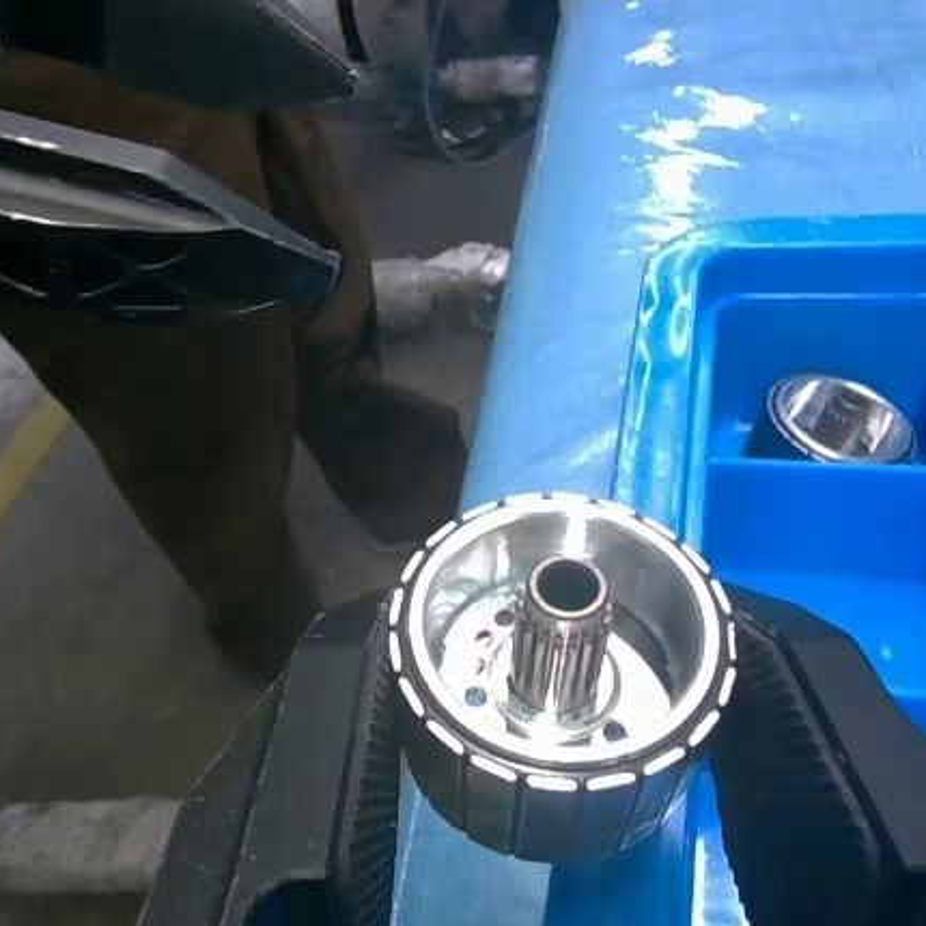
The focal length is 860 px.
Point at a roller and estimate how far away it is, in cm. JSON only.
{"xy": [556, 668], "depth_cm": 8.3}
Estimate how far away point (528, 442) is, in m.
0.237
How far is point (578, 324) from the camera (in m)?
0.270
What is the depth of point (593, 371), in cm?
25.2
